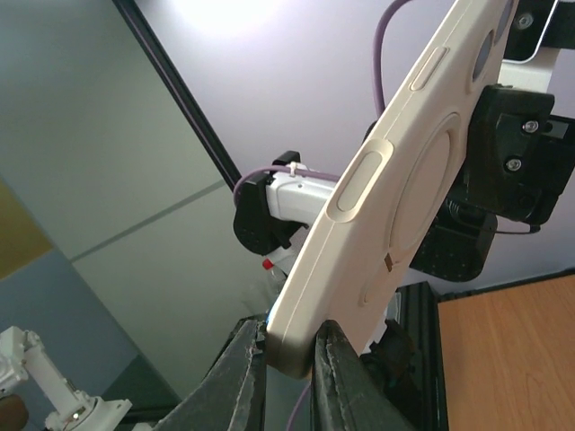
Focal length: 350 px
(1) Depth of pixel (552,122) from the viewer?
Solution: About 0.20 meters.
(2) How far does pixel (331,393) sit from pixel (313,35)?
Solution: About 0.67 meters.
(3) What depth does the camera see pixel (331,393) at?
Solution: About 0.06 meters.
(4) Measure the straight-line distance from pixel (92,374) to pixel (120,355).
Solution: About 0.24 meters.
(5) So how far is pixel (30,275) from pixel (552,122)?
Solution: About 3.26 meters.
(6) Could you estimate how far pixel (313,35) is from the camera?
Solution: About 0.63 meters.
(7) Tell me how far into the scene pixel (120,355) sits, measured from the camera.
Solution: About 2.91 meters.
